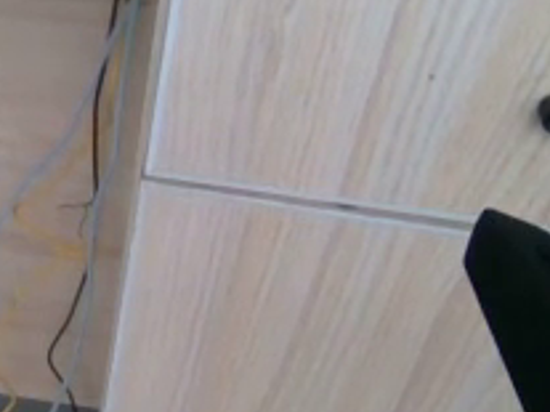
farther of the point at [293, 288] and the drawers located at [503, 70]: point at [293, 288]
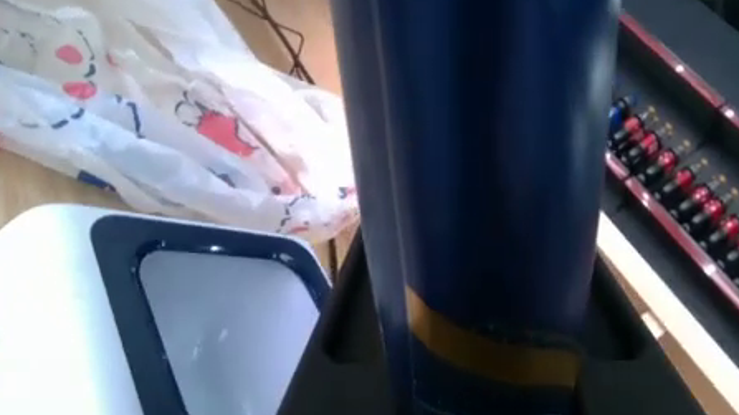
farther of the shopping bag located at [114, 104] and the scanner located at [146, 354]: shopping bag
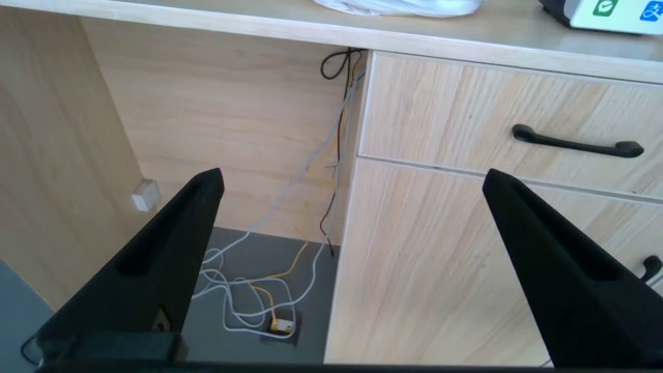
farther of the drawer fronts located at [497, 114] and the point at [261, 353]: point at [261, 353]
